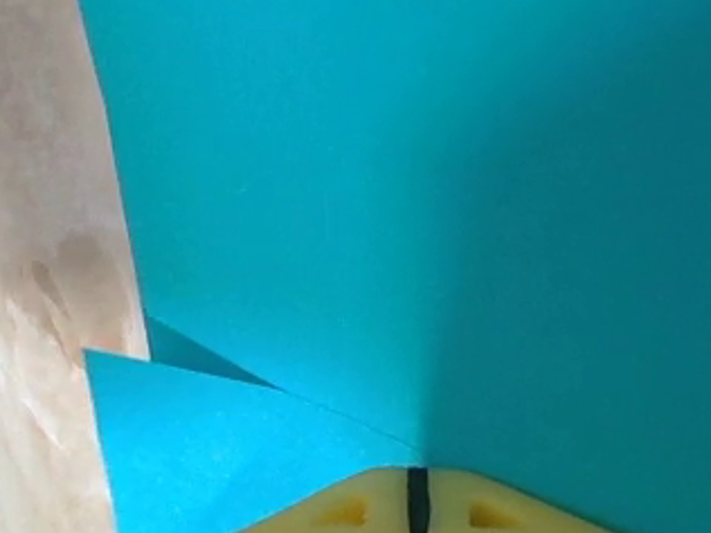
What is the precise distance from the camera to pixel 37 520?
0.746 ft

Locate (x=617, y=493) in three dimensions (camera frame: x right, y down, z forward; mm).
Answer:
(23, 20, 79)

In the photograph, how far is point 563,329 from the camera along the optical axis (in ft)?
0.26

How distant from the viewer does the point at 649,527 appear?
0.08m

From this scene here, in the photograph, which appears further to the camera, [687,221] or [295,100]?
[295,100]

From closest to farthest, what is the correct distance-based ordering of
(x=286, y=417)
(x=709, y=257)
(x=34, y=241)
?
(x=709, y=257) → (x=286, y=417) → (x=34, y=241)

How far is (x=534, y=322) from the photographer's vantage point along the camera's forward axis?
8.0 centimetres

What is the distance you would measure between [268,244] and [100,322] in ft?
0.20

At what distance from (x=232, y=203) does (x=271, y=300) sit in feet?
0.04

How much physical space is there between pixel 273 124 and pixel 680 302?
0.05 m

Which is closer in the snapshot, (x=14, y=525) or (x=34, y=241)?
(x=34, y=241)

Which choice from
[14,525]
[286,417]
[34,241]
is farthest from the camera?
[14,525]

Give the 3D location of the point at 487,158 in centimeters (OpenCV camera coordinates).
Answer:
(1.2, -1.0, 7.8)

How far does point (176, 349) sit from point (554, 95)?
0.08 m

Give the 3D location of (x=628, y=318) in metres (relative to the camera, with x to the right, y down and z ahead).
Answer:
(0.022, 0.004, 0.072)

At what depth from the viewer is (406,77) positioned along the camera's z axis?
0.269ft

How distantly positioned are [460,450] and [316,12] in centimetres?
4.8

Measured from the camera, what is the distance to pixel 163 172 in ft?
0.40

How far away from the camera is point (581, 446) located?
3.16 inches

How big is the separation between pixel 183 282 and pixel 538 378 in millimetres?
61

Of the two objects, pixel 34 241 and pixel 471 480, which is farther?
pixel 34 241

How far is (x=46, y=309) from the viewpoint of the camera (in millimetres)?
176

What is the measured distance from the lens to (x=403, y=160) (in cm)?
8.6
